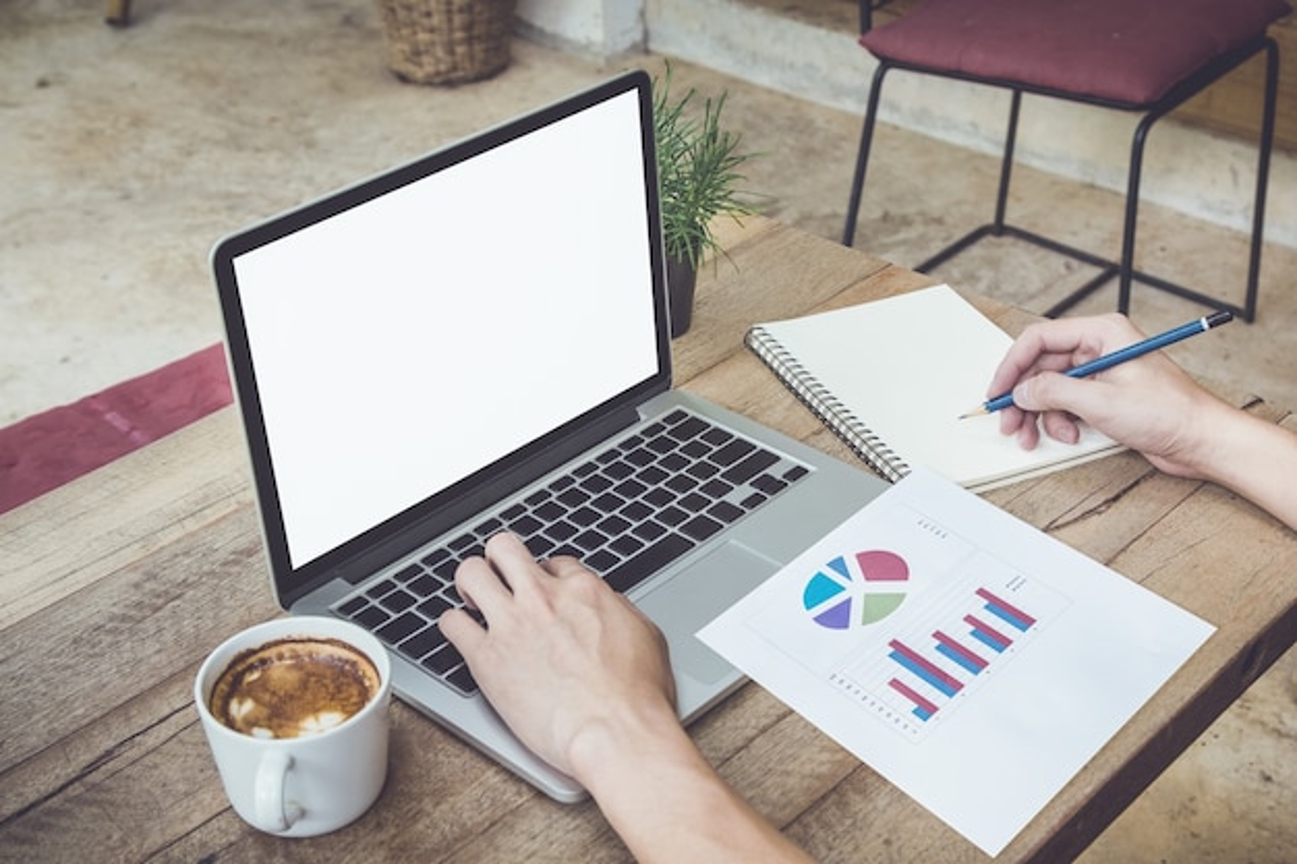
Input: The laptop keyboard at <585, 527> and the white coffee mug at <307, 761>: which is further from the camera?
Output: laptop keyboard
Input: Which is the more distant of the printed chart paper at <960, 653> and the spiral notebook at <912, 386>?
Output: spiral notebook
Input: Could you work out the distance between the laptop at <504, 400> and the laptop keyboard at <585, 527>? Use inches. Number only.
Output: 3.4
Input: how far away is the point at <487, 226> from the camera in this shot
Use inches. Number only.
Output: 48.9
Input: distance the white coffee mug at <307, 761> and the printed chart paper at <960, 653>
Use inches. Number only.
Output: 13.7
Input: the camera and the laptop at <504, 400> less than 30 in apart?
Output: nope
Input: I need the actual distance from the spiral notebook at <912, 386> to the point at <869, 655>, not the on-screen one. Use inches. Number only.
Output: 11.3
Input: Work out how far the point at <838, 720> is from the camera's viewpoint. Use inches. Number only.
Output: 44.9
